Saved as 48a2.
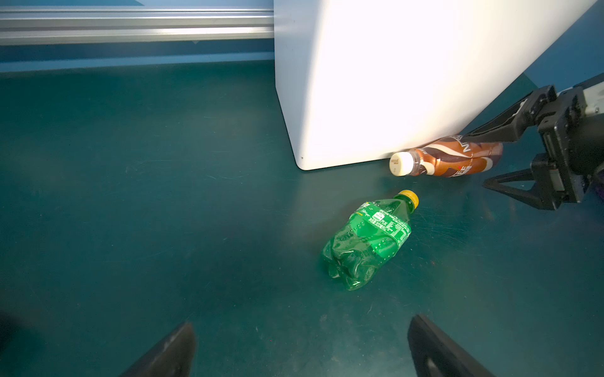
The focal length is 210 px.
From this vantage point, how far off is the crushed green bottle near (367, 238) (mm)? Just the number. 245
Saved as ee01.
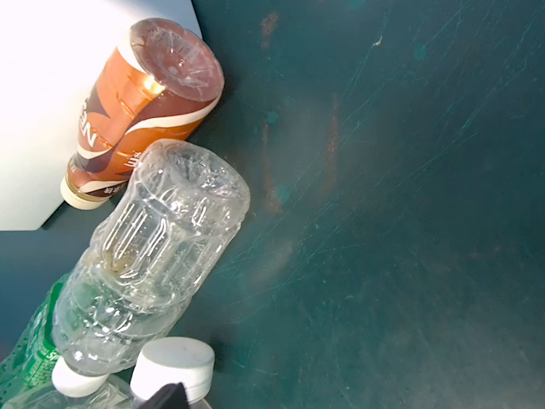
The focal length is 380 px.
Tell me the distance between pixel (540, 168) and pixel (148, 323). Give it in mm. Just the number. 212
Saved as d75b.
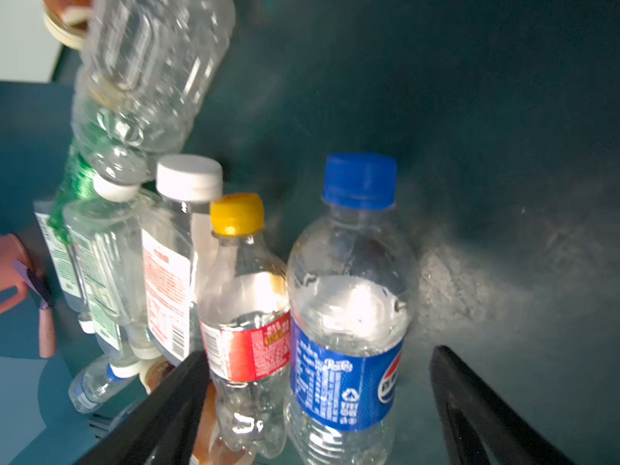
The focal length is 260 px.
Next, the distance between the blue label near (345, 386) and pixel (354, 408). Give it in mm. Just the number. 12
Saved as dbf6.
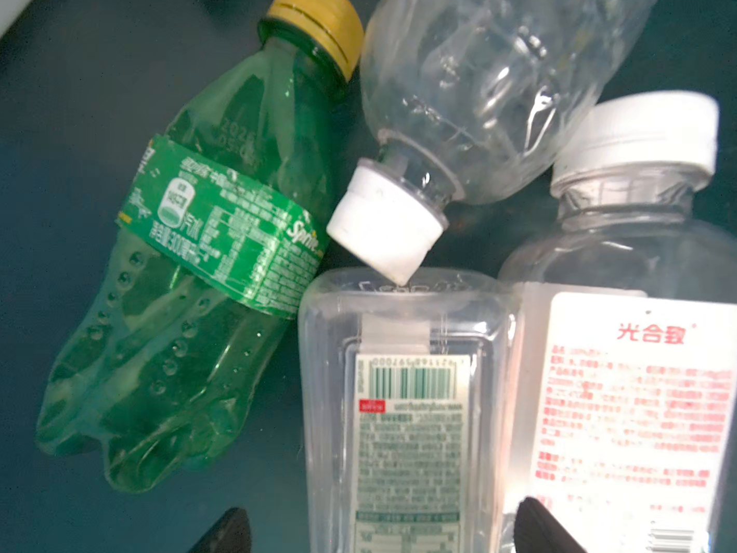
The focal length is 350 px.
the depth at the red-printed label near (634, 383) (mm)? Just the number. 91
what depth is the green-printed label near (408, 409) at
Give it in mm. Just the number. 78
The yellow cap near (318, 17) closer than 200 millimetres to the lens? yes
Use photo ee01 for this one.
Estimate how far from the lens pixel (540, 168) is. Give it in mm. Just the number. 131
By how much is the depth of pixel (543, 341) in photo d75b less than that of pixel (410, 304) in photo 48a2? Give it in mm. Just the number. 134
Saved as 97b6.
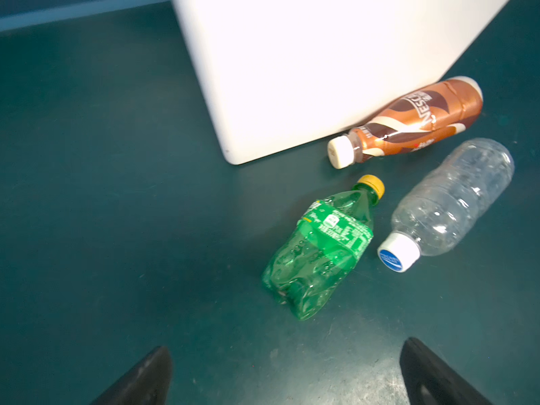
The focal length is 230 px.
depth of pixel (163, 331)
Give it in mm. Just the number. 211
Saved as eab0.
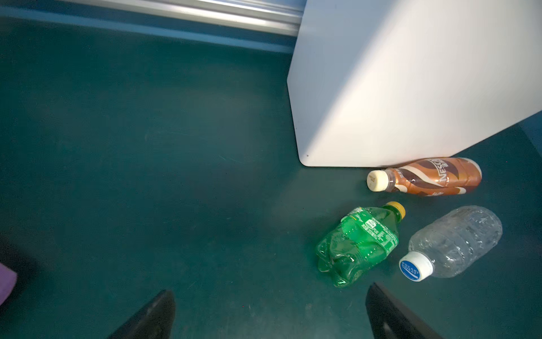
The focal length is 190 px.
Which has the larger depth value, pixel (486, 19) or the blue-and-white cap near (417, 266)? blue-and-white cap near (417, 266)
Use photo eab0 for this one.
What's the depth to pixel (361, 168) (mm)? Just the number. 333
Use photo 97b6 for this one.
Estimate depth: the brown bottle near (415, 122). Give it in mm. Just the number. 230
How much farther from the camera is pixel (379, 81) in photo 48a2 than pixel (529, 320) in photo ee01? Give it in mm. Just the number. 74
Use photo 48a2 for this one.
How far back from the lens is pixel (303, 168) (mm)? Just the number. 314
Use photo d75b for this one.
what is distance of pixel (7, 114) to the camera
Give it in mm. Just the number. 365
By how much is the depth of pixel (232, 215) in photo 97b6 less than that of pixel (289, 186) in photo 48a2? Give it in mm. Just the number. 56
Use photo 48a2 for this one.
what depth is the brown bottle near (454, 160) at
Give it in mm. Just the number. 293
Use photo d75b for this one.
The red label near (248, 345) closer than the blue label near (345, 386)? no
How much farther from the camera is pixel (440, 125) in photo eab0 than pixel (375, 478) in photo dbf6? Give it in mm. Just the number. 147
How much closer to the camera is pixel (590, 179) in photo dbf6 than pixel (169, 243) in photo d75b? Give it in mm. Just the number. 70
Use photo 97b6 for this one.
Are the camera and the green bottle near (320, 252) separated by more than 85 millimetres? yes
